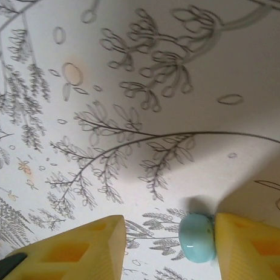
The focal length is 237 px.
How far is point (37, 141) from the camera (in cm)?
12.7
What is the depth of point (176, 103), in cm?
7.6
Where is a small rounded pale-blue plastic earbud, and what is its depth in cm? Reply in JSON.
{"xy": [197, 236], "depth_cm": 9.4}
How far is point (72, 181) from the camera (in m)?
0.133
